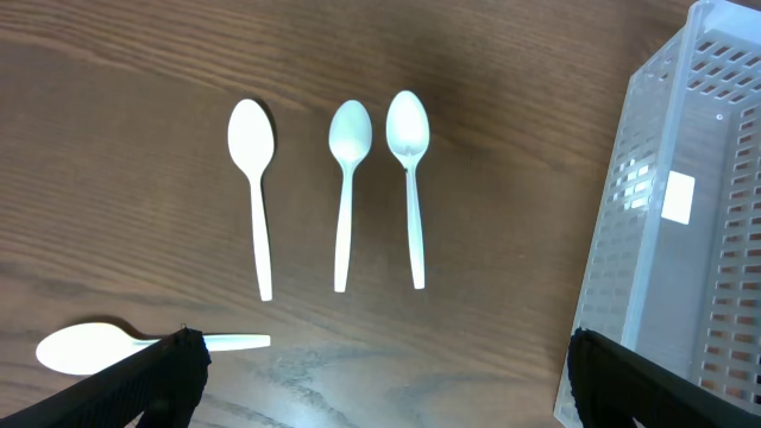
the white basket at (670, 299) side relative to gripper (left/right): Right.
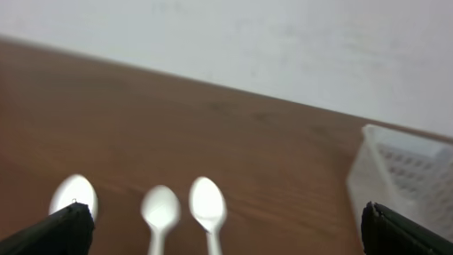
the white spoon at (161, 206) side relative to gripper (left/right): Left.
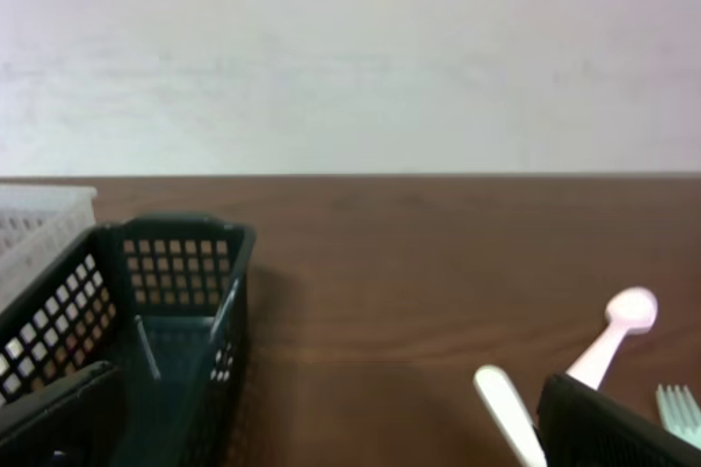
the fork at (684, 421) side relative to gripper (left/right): Right.
